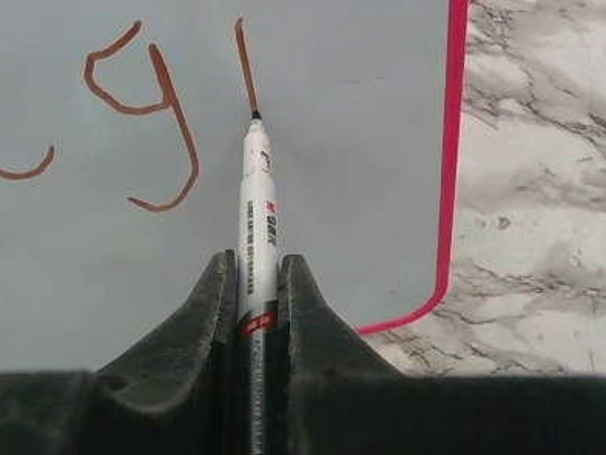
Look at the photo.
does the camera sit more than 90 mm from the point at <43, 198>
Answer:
yep
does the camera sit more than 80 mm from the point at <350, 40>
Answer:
yep
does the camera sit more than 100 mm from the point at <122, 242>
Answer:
yep
